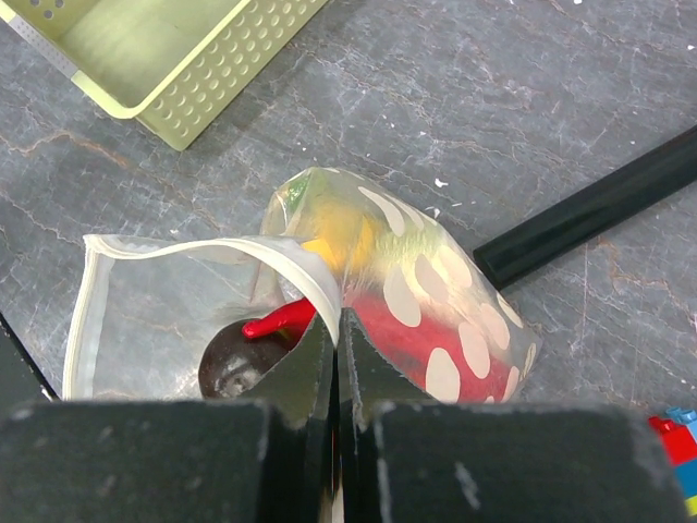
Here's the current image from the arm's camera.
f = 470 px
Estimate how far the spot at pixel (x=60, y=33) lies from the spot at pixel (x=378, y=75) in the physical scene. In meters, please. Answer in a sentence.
The straight-line distance between the spot at pixel (x=378, y=75) and the spot at pixel (x=60, y=33) is 0.310 meters.

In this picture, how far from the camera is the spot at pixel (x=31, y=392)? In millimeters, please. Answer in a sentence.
The spot at pixel (x=31, y=392) sits 382 millimeters from the camera.

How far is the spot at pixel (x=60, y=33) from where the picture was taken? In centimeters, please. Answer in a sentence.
The range from the camera to the spot at pixel (x=60, y=33) is 44.5 centimeters.

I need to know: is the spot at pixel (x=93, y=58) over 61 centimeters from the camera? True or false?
false

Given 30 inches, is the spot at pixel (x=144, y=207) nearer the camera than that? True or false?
true

